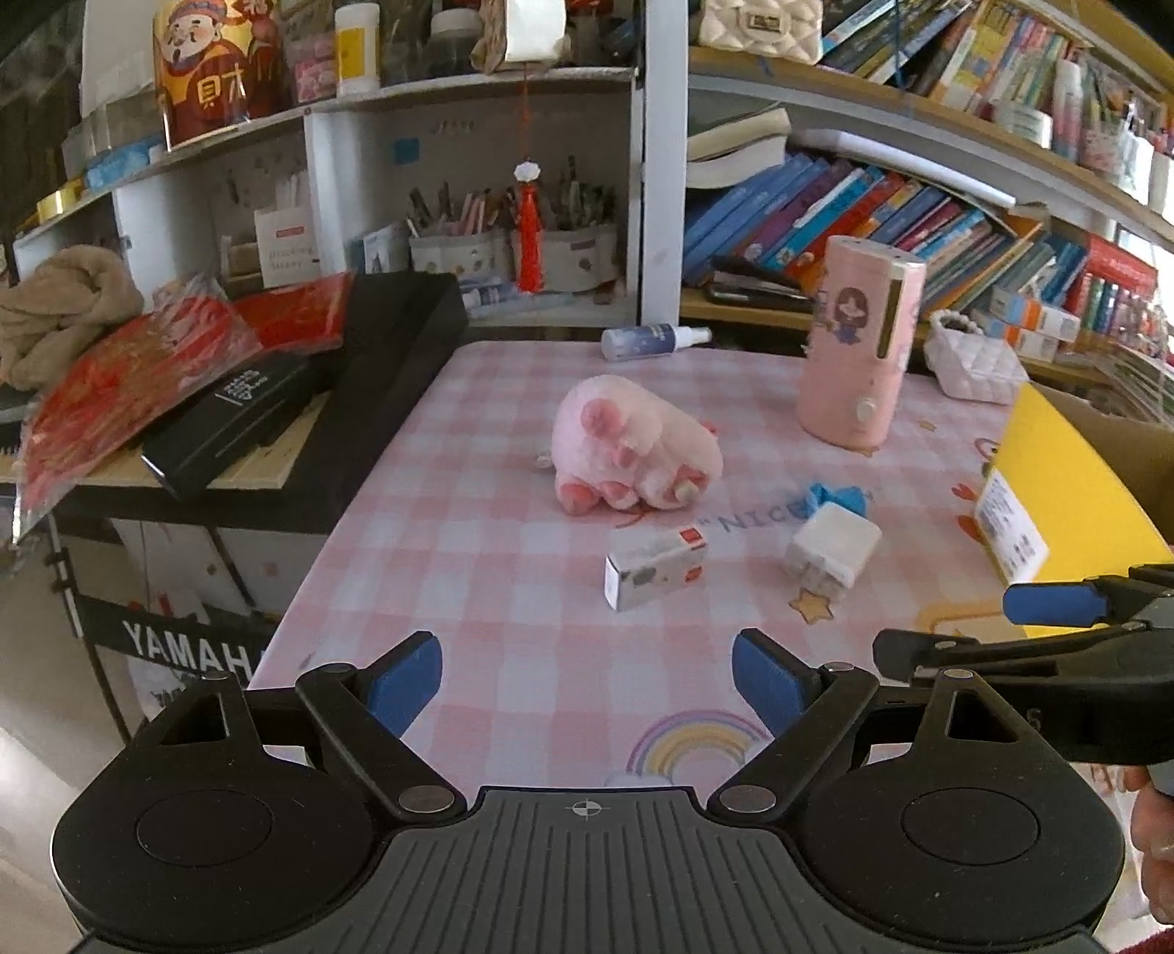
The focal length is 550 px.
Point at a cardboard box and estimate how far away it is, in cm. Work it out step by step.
Position in the image: (646, 568)
Edges: (604, 578), (707, 543)
Apparent span = sqrt((707 - 604)**2 + (578 - 543)**2) = 109 px
True span ~ 5.6 cm
Depth = focal length * true span / apparent span = 550 * 5.6 / 109 = 28.3 cm
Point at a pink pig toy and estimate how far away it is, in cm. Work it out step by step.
Position in the image: (621, 445)
Edges: (552, 447), (715, 437)
Apparent span = sqrt((715 - 552)**2 + (447 - 437)**2) = 163 px
True span ~ 9.9 cm
Depth = focal length * true span / apparent span = 550 * 9.9 / 163 = 33.4 cm
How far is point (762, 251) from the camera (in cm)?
56.9
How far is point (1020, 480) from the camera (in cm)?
27.7
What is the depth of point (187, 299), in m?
0.527
